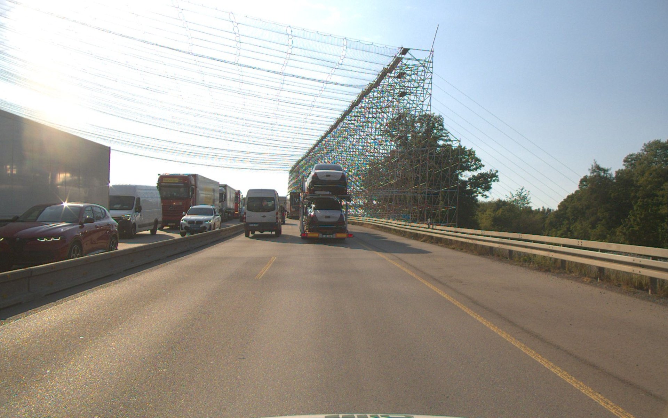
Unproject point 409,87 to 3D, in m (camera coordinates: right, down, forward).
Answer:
(6.62, -10.68, 53.31)

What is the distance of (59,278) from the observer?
10275mm

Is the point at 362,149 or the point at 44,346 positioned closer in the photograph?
the point at 44,346

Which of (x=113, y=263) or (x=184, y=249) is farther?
(x=184, y=249)

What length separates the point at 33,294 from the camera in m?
9.16

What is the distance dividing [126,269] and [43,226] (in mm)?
2168

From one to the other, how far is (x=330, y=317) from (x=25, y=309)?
461cm

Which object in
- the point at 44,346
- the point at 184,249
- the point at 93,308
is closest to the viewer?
the point at 44,346

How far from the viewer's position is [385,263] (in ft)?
54.6

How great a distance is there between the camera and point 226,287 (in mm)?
10994

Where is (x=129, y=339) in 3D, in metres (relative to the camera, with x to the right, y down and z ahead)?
(-2.43, 1.48, 6.51)

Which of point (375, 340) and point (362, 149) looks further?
point (362, 149)

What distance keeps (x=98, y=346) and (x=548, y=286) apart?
8893mm

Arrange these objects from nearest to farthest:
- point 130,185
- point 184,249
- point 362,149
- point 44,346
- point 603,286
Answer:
point 44,346
point 603,286
point 184,249
point 130,185
point 362,149

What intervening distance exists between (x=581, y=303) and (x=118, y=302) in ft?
25.3

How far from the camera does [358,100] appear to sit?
78202mm

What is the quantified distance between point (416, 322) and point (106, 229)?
10899mm

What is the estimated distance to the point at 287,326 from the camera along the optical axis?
24.5ft

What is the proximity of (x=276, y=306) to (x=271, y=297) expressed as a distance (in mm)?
895

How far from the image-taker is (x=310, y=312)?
331 inches

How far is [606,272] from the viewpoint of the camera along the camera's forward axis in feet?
42.4

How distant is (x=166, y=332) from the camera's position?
6867 mm

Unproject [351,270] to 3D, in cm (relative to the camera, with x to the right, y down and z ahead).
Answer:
(30, 159, 1438)
